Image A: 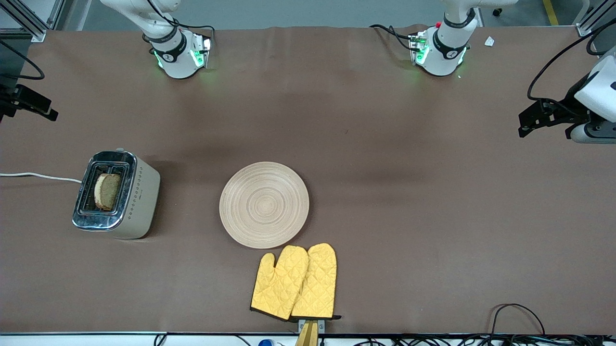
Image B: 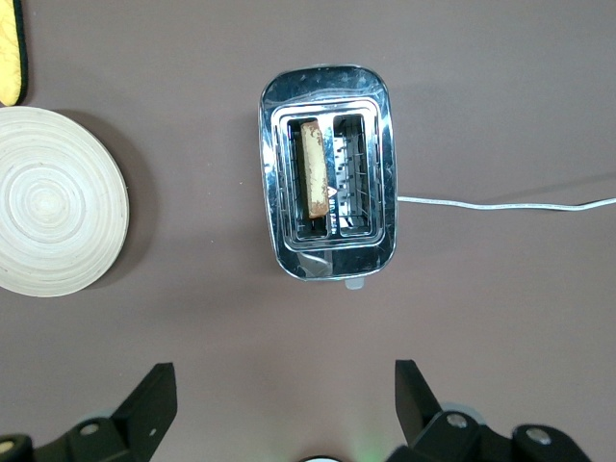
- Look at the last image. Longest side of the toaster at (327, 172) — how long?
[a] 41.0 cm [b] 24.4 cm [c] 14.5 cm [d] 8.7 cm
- [b]
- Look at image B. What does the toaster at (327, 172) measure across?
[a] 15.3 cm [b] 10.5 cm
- [a]
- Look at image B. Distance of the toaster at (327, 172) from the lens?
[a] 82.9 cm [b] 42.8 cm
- [b]
